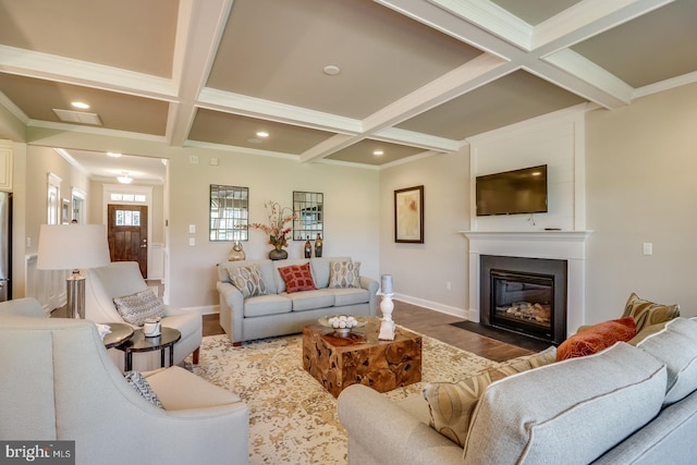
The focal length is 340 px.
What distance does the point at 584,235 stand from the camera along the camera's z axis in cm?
354

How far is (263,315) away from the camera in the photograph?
147 inches

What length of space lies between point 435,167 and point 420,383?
11.6 feet

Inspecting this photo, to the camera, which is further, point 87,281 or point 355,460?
point 87,281

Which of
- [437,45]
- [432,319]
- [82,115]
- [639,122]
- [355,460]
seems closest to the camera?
[355,460]

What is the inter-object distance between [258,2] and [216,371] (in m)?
2.78

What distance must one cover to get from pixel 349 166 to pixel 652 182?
428 cm

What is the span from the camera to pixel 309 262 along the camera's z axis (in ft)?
15.4

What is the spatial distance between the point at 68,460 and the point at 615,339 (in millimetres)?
2157

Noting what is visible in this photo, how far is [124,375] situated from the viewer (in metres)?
1.41

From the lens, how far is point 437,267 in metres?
5.36

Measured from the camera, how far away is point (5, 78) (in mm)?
2973

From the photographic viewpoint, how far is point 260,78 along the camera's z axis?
2.96 metres

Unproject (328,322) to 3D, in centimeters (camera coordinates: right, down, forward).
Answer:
(-18, 79, 299)

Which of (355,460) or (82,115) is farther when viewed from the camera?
(82,115)

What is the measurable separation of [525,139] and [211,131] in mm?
3901

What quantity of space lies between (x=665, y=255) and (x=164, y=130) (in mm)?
5530

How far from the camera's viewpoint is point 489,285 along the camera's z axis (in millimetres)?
4504

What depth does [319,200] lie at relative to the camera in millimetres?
6008

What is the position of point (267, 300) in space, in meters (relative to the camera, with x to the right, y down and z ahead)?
(-0.90, 0.75, 3.82)

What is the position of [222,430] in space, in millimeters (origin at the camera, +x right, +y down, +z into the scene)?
(-502, 792, 1371)

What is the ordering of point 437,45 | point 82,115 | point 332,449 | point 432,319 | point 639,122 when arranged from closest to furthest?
point 332,449
point 437,45
point 639,122
point 82,115
point 432,319

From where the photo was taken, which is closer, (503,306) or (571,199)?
(571,199)
